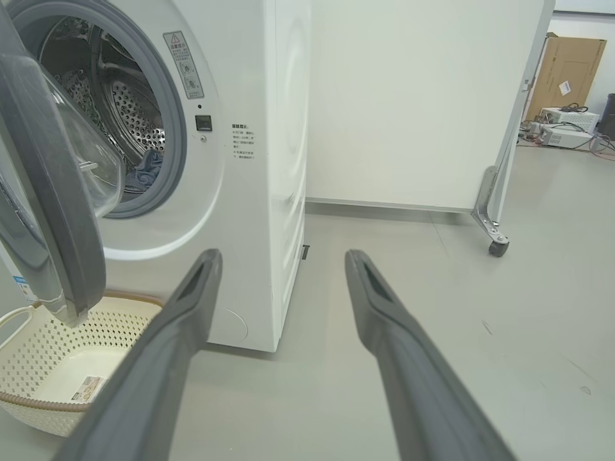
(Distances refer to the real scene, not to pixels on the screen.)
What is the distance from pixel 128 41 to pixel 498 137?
1.053m

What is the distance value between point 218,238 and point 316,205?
3.057 feet

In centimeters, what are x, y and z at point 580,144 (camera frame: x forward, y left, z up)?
(248.5, -198.3, 62.4)

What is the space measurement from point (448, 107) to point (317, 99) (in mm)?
395

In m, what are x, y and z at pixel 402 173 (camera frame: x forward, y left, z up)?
(1.134, -0.321, 0.193)

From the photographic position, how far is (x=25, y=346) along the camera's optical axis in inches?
20.48

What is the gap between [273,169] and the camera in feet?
1.570

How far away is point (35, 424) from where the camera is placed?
0.442 metres

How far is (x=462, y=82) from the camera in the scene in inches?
38.77

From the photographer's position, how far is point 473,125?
3.421 feet

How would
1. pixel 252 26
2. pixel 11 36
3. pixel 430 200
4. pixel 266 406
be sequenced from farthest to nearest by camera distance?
pixel 430 200 → pixel 266 406 → pixel 252 26 → pixel 11 36

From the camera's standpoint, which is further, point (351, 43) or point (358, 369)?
point (351, 43)

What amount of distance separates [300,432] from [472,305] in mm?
573

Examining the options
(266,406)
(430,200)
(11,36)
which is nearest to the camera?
(11,36)

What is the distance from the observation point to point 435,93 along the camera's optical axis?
1003 mm

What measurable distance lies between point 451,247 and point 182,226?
36.04 inches

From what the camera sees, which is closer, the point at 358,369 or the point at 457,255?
the point at 358,369

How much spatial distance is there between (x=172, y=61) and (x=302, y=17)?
33.1 centimetres

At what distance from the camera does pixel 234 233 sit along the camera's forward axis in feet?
1.679

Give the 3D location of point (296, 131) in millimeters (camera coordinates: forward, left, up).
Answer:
(694, 25, 213)

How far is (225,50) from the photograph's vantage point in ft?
1.306

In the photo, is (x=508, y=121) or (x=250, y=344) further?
(x=508, y=121)

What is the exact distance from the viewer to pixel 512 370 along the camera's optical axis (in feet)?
2.223
